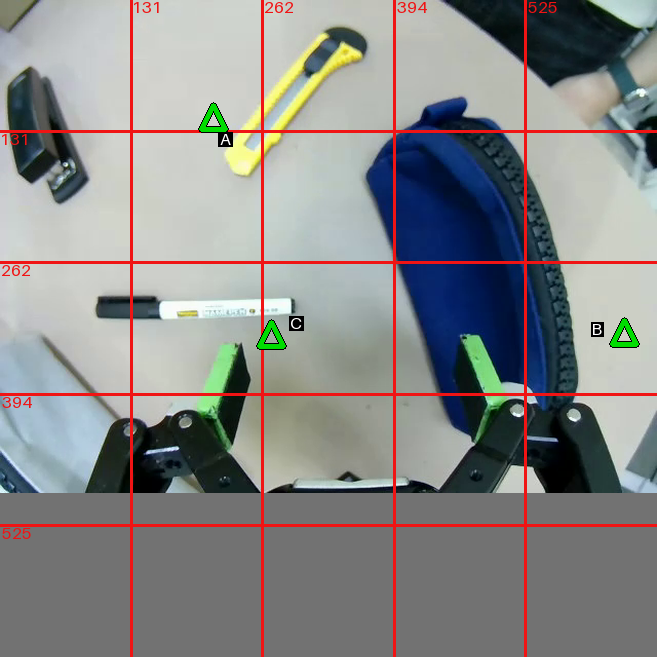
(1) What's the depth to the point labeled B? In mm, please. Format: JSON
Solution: {"value_mm": 273}
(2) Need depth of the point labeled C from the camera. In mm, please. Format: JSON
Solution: {"value_mm": 240}
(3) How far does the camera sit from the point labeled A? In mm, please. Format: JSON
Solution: {"value_mm": 250}
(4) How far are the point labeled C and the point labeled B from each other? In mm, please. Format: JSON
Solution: {"value_mm": 321}
